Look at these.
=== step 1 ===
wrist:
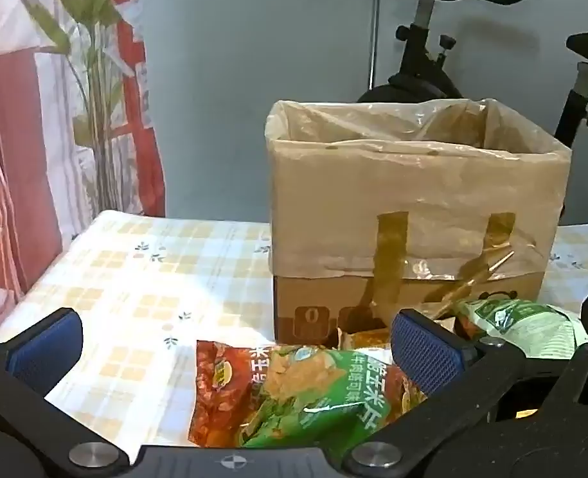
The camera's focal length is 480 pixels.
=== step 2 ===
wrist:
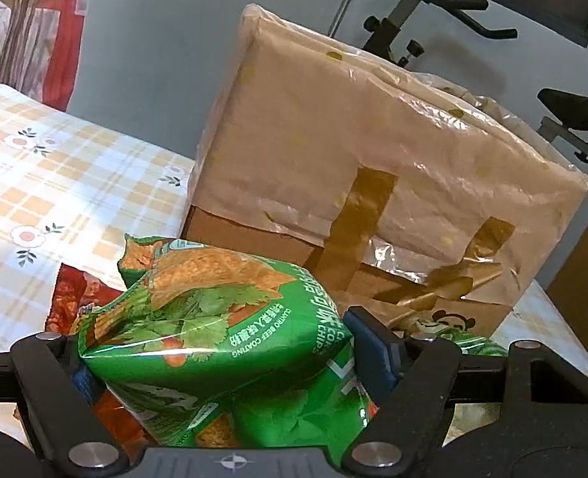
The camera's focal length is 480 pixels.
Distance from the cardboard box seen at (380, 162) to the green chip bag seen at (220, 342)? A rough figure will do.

Approximately 22 centimetres

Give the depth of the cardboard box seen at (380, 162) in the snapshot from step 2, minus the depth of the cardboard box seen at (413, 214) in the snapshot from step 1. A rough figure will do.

-12 centimetres

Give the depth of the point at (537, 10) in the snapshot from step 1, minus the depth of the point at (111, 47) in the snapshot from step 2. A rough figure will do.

18 centimetres

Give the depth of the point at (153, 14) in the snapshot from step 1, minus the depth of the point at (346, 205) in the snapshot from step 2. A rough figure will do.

84 centimetres

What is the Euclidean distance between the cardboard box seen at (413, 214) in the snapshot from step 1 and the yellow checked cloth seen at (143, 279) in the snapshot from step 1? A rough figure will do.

Approximately 37 centimetres

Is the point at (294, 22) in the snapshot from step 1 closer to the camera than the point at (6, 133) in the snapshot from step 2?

No

